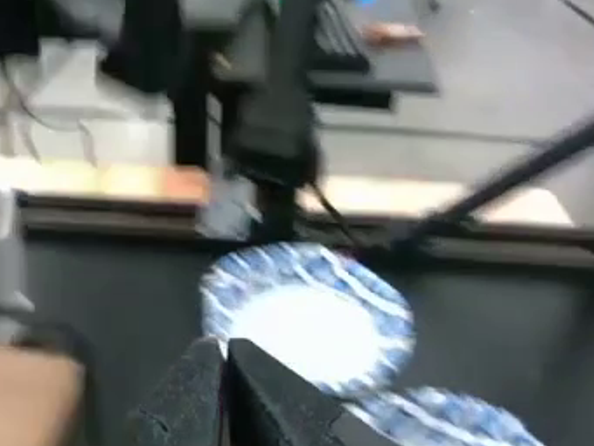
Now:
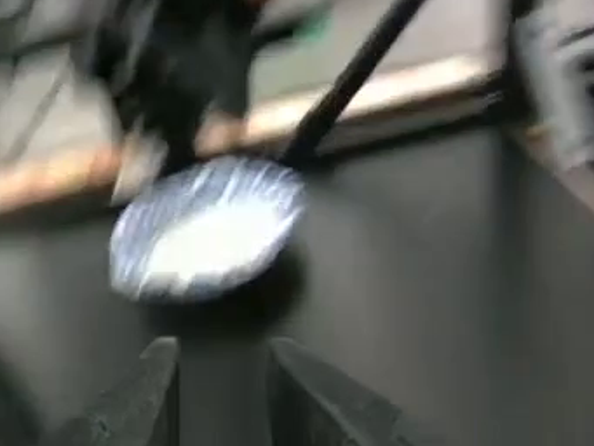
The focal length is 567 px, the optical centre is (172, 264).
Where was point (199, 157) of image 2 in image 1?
[296, 221]
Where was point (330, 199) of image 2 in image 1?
[424, 310]
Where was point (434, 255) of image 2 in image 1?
[533, 412]
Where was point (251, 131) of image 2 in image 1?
[345, 202]
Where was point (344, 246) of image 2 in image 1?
[439, 372]
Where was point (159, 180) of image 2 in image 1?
[249, 231]
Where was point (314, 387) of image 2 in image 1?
on the gripper
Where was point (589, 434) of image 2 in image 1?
out of view
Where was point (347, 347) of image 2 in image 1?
out of view
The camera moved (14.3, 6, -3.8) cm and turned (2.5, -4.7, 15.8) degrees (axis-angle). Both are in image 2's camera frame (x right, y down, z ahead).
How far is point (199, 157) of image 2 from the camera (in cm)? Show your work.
Match in image 1: (296, 221)
Lens distortion: small
With the camera's turn undone = (296, 221) rotated by (-2.5, 4.7, -15.8) degrees = (331, 206)
Parallax in x = 331 − 199 = 132 px
Pixels from centre = 331 − 172 = 159 px
Depth = (focal length × move right − pixels from centre × move ahead) / parallax = (567 × 14.3 − 159 × (-3.8)) / 132 = (8108.1 − (-604.2)) / 132 = 8712.3 / 132 = 66.0 cm
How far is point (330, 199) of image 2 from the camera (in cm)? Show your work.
Match in image 1: (424, 310)
Lens distortion: small
With the camera's turn undone = (424, 310) rotated by (-2.5, 4.7, -15.8) degrees = (489, 257)
Parallax in x = 489 − 330 = 159 px
Pixels from centre = 489 − 172 = 317 px
Depth = (focal length × move right − pixels from centre × move ahead) / parallax = (567 × 14.3 − 317 × (-3.8)) / 159 = (8108.1 − (-1204.6)) / 159 = 9312.7 / 159 = 58.6 cm
